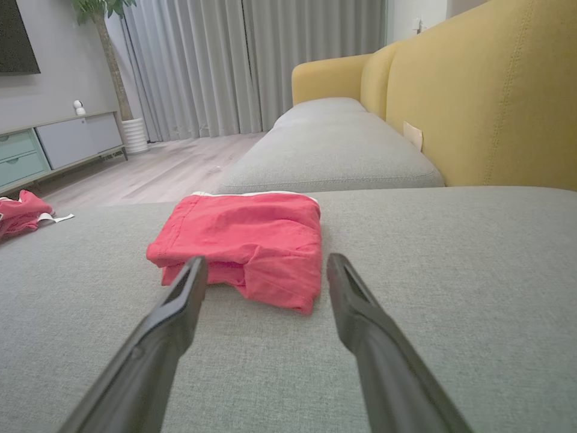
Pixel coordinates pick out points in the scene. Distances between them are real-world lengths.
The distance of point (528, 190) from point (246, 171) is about 0.58 meters.
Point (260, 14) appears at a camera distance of 3.46 meters.
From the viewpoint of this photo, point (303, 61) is 3.61 meters away.
